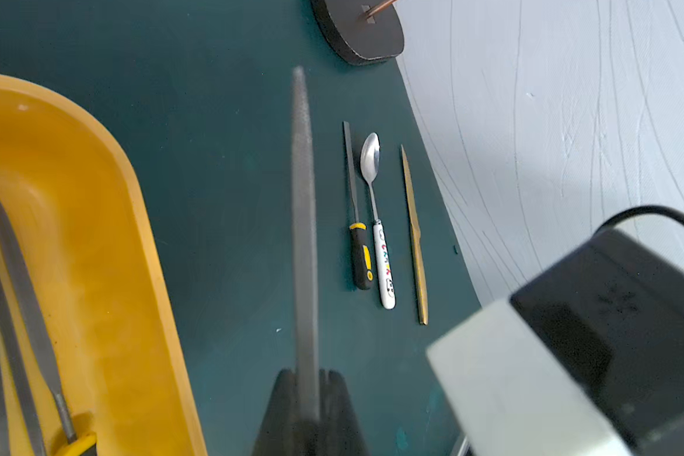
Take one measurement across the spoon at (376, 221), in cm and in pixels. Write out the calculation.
Actual size ≈ 17.2 cm
Opposite edges: (368, 136), (385, 307)
Apparent size = √((385 - 368)² + (307 - 136)²) = 172 px
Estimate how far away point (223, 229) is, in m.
0.281
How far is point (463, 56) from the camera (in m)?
0.598
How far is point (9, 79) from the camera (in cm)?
15.1
